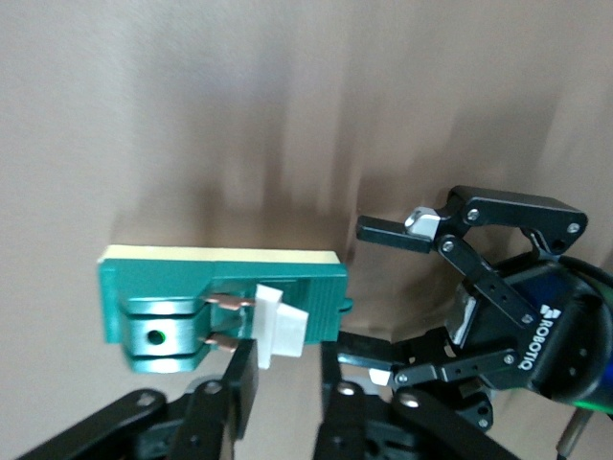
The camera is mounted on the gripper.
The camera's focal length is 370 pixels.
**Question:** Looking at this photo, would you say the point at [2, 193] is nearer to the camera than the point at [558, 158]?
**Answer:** Yes

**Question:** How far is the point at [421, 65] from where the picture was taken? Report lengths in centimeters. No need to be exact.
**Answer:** About 18 cm

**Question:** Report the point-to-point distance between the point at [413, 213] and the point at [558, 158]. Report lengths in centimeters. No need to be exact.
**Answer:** About 10 cm

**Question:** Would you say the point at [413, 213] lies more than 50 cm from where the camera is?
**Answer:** No

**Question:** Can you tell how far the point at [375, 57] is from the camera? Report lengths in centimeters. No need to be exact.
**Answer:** About 18 cm

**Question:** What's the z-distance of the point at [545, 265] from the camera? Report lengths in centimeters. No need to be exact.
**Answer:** About 18 cm

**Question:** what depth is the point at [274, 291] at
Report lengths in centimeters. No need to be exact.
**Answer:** About 16 cm

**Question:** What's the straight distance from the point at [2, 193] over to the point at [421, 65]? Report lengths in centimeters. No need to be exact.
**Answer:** About 21 cm

